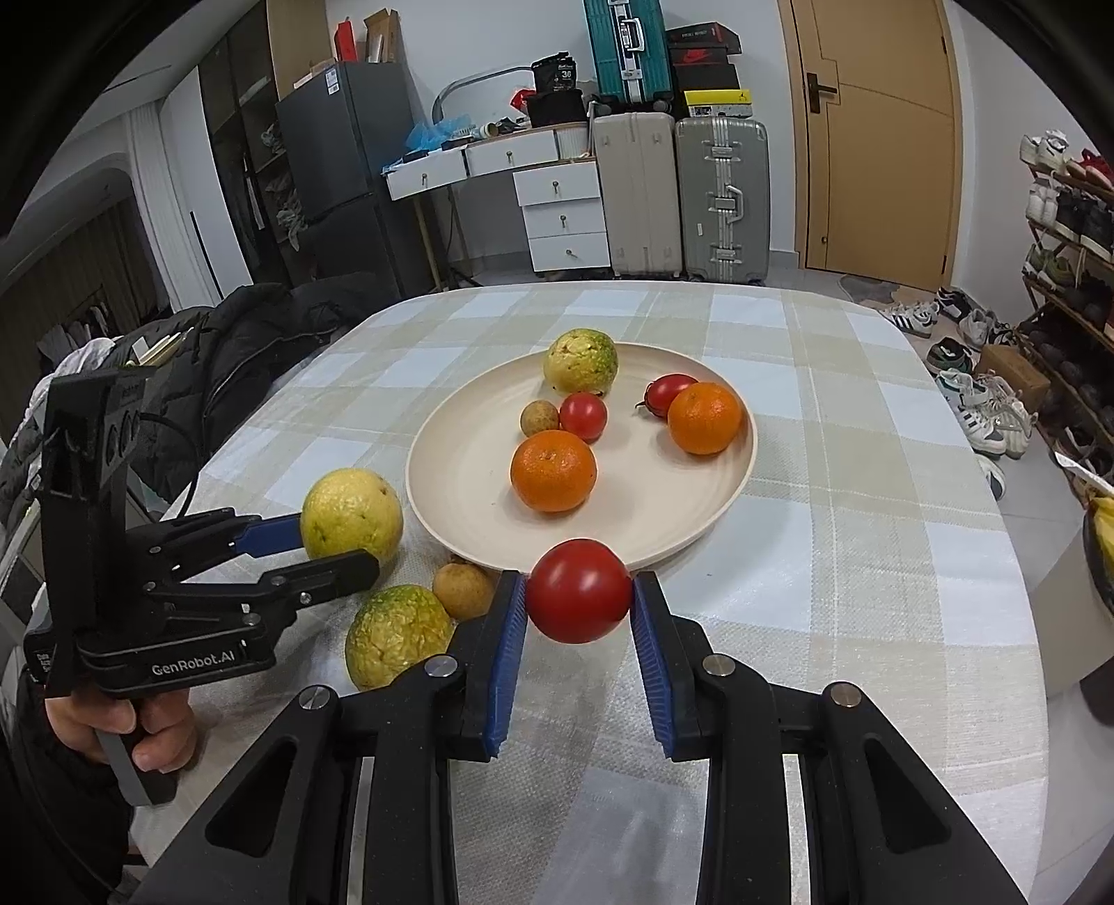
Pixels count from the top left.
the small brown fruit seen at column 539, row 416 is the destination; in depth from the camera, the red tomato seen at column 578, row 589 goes farther
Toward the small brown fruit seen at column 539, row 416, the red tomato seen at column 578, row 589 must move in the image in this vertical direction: up.
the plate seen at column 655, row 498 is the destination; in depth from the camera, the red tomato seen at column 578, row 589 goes farther
